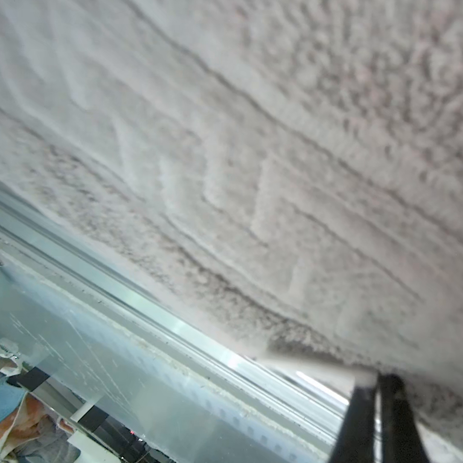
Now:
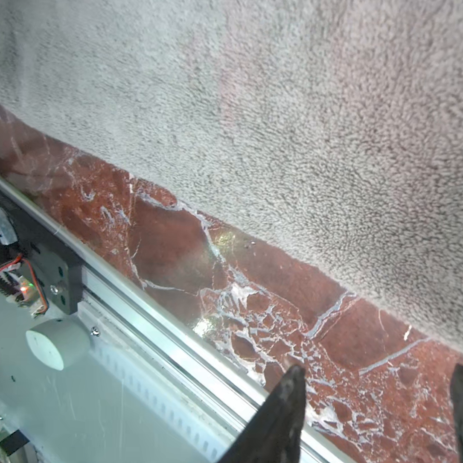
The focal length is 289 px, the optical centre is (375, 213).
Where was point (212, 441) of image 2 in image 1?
[199, 391]
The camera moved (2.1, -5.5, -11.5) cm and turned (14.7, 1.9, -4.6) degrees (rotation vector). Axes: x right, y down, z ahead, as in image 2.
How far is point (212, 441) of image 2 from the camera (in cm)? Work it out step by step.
Match in image 1: (199, 391)
Lens distortion: small, but non-square pixels can throw off triangulation
Depth by eye: about 26.7 cm
